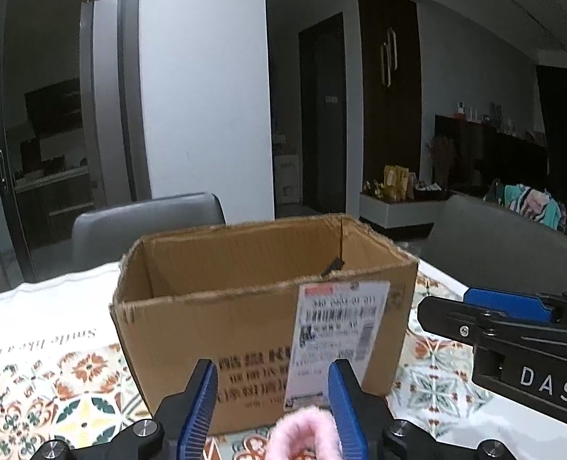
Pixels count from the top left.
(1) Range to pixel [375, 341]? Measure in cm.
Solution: About 24.9 cm
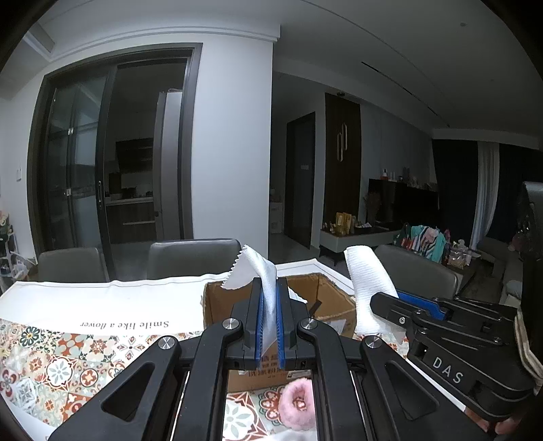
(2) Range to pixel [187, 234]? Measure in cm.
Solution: About 144.8 cm
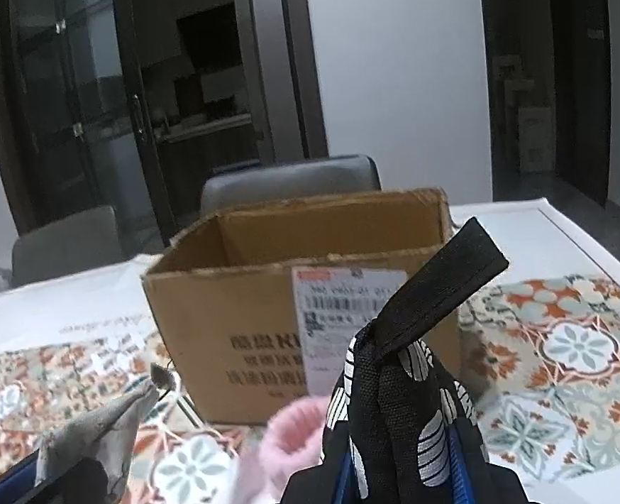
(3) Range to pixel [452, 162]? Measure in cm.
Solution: About 150.7 cm
